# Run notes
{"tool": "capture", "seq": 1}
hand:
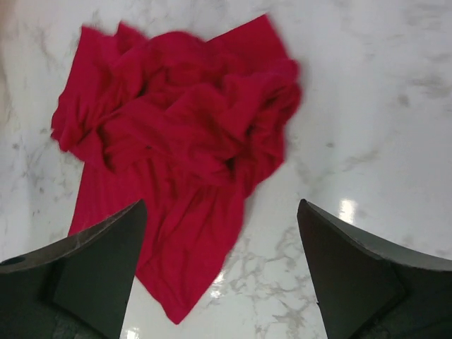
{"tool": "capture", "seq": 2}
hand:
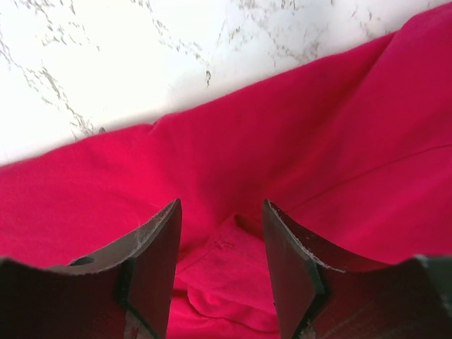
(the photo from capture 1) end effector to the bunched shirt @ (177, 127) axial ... 14 cm
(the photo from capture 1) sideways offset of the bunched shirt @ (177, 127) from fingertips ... left by 5 cm
